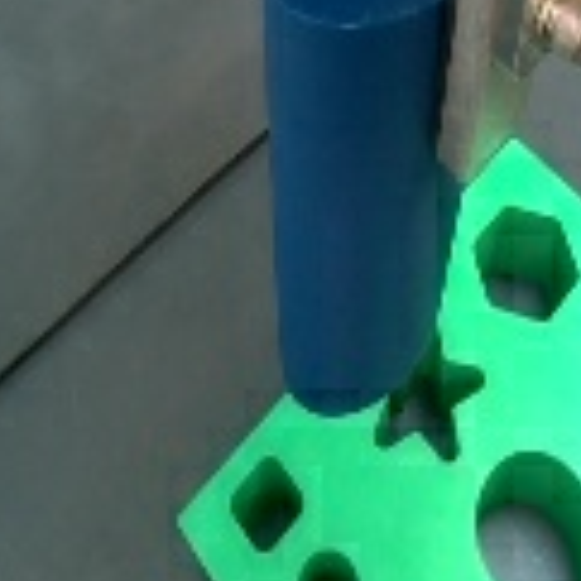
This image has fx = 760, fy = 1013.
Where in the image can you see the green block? (559, 501)
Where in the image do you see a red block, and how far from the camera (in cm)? no red block in view
